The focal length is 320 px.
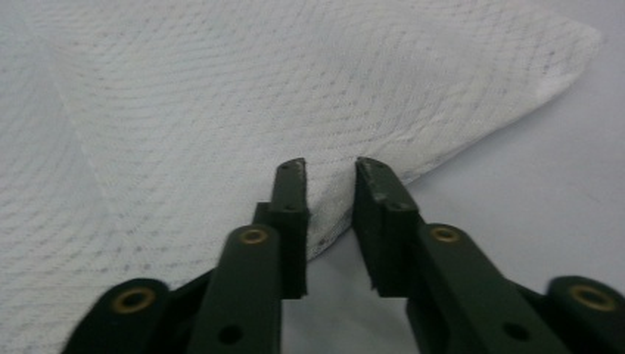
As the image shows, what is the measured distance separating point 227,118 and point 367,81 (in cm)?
5.8

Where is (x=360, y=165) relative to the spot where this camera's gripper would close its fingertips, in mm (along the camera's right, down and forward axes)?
(6, -12, -16)

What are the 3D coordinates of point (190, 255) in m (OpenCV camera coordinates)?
(-0.037, 0.024, 0.098)

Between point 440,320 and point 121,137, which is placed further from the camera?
point 121,137

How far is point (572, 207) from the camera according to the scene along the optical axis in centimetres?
11.0

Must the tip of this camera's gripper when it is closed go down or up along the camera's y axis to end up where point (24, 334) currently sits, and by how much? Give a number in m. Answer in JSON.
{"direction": "down", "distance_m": 0.041}

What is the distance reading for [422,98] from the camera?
118 mm

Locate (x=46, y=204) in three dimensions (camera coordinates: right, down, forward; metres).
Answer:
(-0.103, 0.010, 0.123)

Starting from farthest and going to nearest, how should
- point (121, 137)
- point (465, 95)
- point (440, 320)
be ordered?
point (121, 137) > point (465, 95) > point (440, 320)

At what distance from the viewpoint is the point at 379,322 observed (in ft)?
0.321

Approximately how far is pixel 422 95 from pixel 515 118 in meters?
0.034

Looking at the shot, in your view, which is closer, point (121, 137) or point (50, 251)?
point (50, 251)

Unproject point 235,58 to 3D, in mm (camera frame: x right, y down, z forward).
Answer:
(-36, -57, 153)

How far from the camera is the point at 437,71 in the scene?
0.408 ft

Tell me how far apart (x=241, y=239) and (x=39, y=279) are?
9.0cm

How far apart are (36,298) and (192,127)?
78 millimetres

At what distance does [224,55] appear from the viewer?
15.5 centimetres

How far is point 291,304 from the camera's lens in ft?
0.332

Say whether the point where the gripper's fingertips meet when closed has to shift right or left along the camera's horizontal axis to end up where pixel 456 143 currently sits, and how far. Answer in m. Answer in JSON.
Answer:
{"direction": "right", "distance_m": 0.039}

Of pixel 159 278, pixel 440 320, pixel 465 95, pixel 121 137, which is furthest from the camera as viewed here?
pixel 121 137

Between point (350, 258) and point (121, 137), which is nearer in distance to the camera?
point (350, 258)

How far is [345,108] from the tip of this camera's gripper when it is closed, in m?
0.036

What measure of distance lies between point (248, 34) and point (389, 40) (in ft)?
0.225

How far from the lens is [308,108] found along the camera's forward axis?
123mm

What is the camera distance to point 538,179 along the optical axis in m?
0.115

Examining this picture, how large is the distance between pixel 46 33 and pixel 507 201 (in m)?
0.233

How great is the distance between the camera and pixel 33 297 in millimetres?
106
